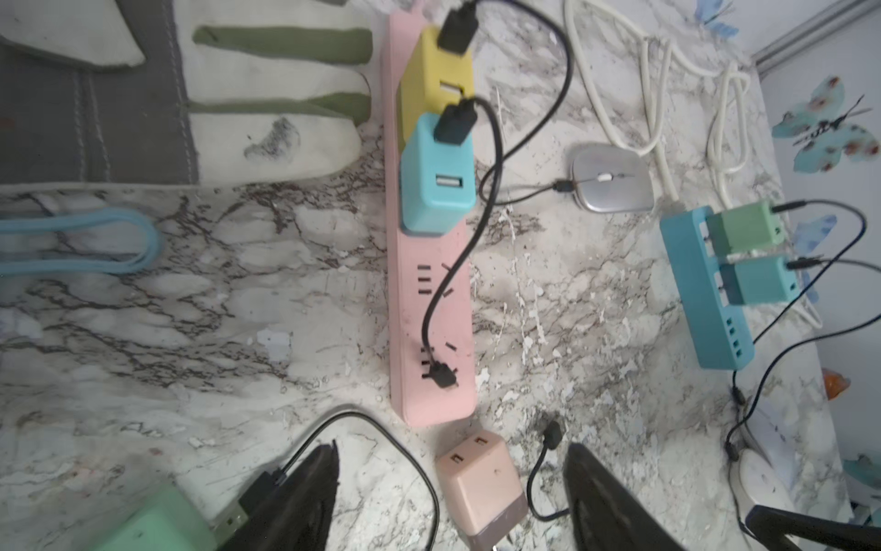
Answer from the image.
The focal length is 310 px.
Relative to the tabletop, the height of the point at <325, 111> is 16 mm.
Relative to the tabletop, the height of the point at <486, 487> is 25 mm.
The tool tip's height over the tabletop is 90 mm.
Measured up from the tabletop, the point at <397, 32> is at 26 mm.
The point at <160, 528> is 18 mm above the tabletop.
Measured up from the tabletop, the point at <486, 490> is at 25 mm.
